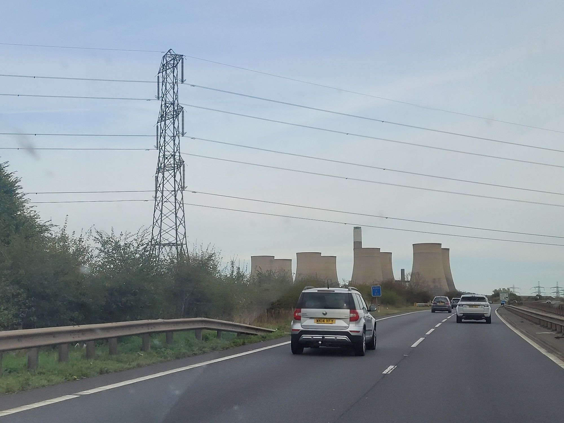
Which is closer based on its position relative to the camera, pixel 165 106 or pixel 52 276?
pixel 52 276

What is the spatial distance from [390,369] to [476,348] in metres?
7.06

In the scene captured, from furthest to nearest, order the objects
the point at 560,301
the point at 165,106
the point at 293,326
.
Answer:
the point at 560,301 > the point at 165,106 > the point at 293,326

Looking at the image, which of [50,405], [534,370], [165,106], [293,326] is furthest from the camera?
[165,106]

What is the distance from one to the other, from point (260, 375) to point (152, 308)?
413 inches

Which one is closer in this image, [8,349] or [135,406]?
[135,406]

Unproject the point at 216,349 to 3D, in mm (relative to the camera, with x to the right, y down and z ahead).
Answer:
(-1734, 3655, 16594)

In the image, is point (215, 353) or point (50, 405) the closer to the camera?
point (50, 405)

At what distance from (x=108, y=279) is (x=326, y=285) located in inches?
1093

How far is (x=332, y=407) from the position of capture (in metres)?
8.83

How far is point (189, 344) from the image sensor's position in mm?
16828

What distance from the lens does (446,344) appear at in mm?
20500

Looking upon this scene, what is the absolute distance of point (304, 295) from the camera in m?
16.4

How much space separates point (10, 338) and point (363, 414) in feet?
19.6

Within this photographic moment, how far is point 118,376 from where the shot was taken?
447 inches

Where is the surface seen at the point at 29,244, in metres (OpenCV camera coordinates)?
(-7.72, 1.02, 19.17)

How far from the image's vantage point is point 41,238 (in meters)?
21.2

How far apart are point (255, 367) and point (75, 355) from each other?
159 inches

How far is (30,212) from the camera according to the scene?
3080 centimetres

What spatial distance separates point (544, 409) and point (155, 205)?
2444cm

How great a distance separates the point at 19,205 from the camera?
30656 millimetres

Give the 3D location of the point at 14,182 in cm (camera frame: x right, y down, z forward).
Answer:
(-1343, -146, 3153)

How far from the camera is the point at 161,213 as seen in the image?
30969mm
